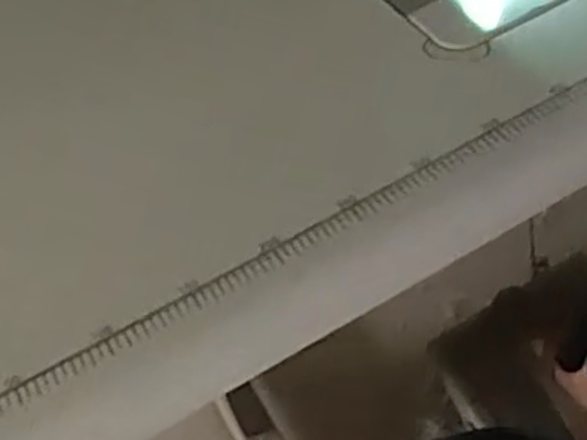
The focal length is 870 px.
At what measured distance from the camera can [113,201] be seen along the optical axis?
0.93 metres

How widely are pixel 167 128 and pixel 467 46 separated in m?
0.42

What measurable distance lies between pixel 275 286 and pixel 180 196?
18.95 inches

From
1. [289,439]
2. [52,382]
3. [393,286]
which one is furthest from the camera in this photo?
[289,439]

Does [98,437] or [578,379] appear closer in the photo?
[98,437]

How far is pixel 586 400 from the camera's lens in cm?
98.5

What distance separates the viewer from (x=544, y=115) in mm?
513

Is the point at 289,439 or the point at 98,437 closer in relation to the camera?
the point at 98,437

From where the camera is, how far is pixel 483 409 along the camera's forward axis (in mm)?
1039

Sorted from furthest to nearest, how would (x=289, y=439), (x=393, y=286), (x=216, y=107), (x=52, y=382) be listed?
(x=289, y=439), (x=216, y=107), (x=393, y=286), (x=52, y=382)

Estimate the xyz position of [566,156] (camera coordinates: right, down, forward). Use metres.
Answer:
(0.159, -0.037, 0.504)

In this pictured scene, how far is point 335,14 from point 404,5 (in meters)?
0.23

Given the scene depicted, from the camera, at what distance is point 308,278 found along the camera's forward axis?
18.88 inches

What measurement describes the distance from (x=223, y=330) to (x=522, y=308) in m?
0.69

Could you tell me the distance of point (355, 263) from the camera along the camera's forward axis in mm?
485

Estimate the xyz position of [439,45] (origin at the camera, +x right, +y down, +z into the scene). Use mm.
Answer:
(93, -112, 560)

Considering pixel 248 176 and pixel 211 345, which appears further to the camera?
pixel 248 176

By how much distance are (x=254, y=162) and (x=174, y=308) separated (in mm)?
489

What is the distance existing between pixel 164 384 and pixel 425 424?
0.73 m

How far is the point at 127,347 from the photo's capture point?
456 millimetres

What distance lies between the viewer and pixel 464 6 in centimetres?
58.8

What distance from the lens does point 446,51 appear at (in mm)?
562

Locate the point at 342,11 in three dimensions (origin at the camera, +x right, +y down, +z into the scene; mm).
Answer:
(46, -196, 820)
